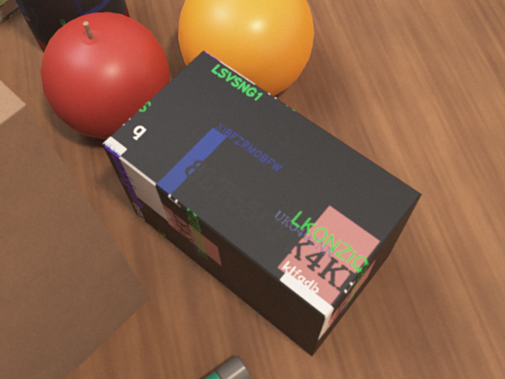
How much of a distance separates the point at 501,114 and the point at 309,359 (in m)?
0.182

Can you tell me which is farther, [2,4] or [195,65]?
[2,4]

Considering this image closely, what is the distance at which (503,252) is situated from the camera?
0.303 metres

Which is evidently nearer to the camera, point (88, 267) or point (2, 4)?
point (88, 267)

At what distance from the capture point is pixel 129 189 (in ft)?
0.924

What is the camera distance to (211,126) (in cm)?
25.2

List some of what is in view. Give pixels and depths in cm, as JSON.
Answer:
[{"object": "box", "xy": [260, 197], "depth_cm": 23.7}]

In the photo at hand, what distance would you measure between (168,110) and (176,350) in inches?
4.56

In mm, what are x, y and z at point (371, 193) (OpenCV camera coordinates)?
(48, 1, 236)

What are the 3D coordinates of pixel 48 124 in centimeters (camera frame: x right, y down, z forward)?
(-12.0, -3.8, 34.4)

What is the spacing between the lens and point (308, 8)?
31.4 centimetres

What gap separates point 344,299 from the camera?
9.18 inches

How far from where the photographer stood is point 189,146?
0.814 feet

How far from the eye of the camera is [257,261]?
22.4 centimetres

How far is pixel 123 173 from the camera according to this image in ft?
0.864

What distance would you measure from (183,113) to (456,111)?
0.173m

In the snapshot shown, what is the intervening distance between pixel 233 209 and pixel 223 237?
0.012m
